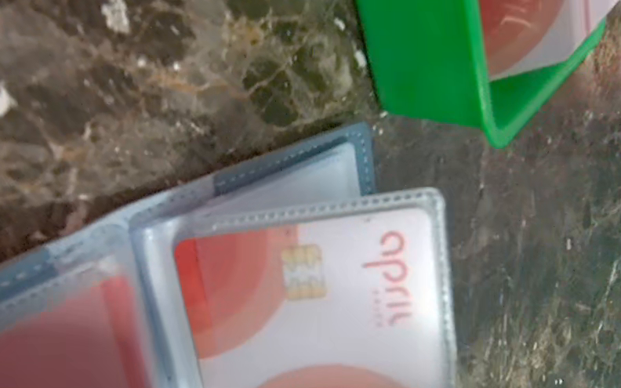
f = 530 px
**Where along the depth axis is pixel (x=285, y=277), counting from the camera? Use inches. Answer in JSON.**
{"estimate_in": 4.2}

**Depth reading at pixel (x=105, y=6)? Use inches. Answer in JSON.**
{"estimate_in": 4.1}

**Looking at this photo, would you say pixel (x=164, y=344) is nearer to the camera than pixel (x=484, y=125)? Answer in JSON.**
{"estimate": true}

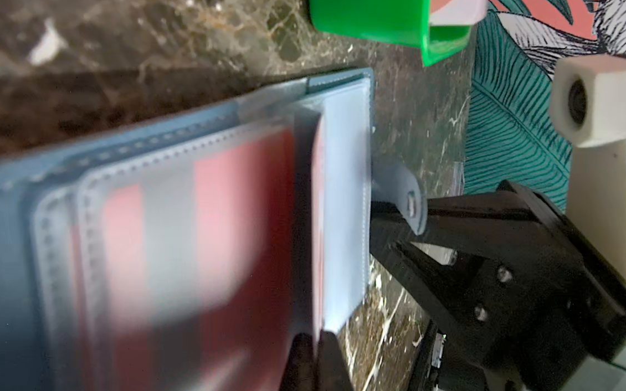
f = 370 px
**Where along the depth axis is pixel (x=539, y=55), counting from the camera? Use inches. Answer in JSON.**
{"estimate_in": 22.6}

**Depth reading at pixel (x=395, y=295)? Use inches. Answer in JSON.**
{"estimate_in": 11.3}

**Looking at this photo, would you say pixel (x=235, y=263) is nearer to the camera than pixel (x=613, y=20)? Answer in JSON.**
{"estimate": true}

